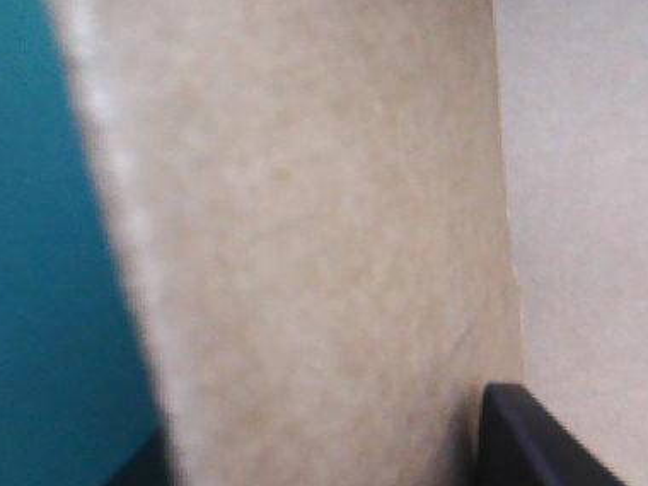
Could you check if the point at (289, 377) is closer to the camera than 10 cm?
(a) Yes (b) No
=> (a)
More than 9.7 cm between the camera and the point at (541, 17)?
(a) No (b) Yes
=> (b)
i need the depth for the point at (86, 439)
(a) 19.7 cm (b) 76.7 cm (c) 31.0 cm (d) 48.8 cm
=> (a)
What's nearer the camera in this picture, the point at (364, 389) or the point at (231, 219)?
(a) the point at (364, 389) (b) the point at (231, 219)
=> (b)
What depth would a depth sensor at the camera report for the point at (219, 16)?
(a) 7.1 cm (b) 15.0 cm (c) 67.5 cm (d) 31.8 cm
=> (a)
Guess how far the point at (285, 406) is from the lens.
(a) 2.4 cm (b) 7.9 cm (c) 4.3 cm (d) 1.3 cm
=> (b)
